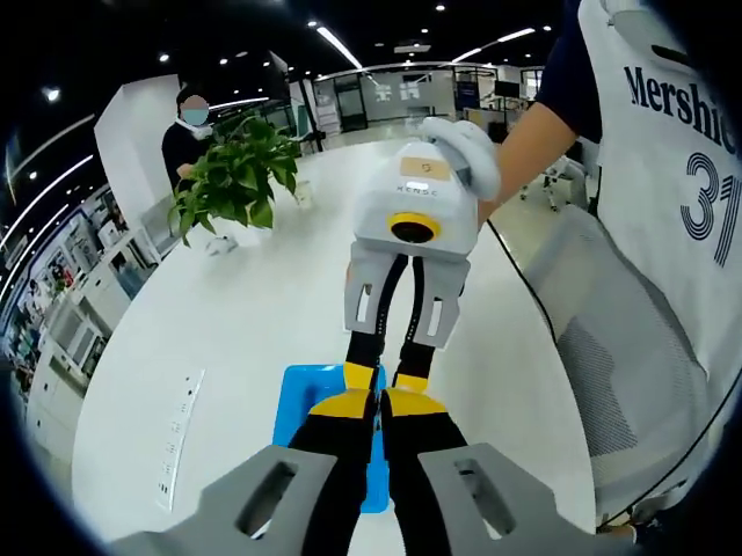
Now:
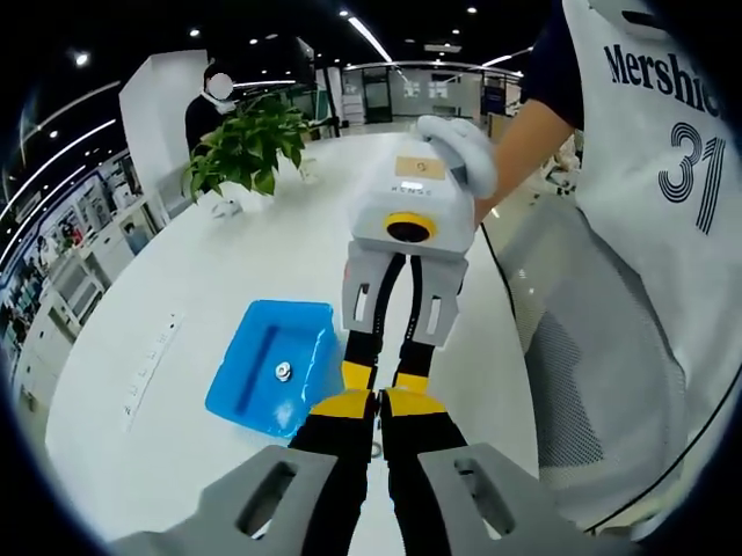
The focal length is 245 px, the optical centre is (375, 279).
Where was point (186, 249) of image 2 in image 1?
[184, 295]
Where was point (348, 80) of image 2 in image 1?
[320, 91]
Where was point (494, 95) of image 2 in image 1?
[467, 90]
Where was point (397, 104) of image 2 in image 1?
[370, 110]
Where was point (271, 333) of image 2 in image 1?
[311, 396]
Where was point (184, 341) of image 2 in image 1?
[209, 408]
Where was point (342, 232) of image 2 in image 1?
hidden
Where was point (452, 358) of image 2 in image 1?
[503, 390]
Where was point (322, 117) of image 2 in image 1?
[303, 133]
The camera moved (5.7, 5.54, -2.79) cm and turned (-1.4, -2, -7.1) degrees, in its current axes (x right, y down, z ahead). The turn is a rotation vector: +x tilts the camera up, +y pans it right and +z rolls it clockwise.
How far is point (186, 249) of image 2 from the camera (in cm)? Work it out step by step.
Match in image 1: (184, 295)
Lens distortion: too large to triangulate
Depth by eye ≈ 56.4 cm
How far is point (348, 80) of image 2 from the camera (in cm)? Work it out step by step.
Match in image 1: (320, 91)
Lens distortion: too large to triangulate
Depth by eye ≈ 484.1 cm
